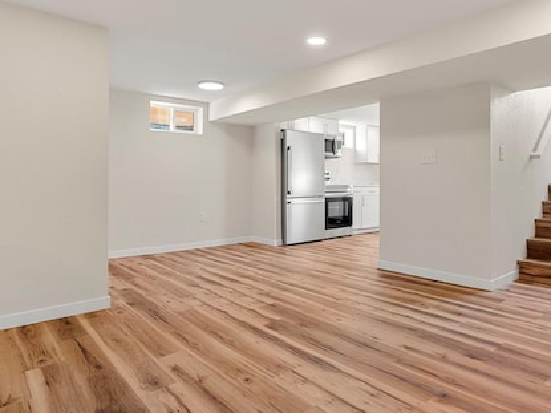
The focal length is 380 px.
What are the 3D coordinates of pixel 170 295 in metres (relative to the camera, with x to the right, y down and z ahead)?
(-0.91, 0.77, 3.47)

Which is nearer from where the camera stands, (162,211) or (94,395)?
(94,395)

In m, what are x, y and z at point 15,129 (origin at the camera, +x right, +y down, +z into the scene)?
(-1.79, -0.54, 2.75)

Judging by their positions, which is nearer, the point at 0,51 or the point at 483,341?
the point at 483,341

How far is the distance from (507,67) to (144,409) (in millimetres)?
3328

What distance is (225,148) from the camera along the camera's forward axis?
244 inches

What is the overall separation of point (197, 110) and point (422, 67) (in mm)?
3923

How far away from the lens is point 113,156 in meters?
5.18

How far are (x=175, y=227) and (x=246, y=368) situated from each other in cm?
395

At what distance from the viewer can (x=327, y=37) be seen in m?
3.09

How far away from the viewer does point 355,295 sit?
331 centimetres

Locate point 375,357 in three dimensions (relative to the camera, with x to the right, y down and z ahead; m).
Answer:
(0.56, 0.84, 2.13)

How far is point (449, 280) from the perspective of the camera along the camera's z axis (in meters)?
3.63

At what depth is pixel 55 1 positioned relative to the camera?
2649mm

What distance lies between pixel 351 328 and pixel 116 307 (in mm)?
1880

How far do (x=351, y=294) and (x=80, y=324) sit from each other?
2.10 m

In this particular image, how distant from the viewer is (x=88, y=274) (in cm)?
309

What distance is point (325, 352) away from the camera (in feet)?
7.31

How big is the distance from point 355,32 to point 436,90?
4.13 feet

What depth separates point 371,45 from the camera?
3.21 metres

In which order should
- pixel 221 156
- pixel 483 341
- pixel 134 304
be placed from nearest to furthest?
pixel 483 341 < pixel 134 304 < pixel 221 156

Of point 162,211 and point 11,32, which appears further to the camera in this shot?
point 162,211

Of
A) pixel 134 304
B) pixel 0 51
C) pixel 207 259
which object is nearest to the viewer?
pixel 0 51
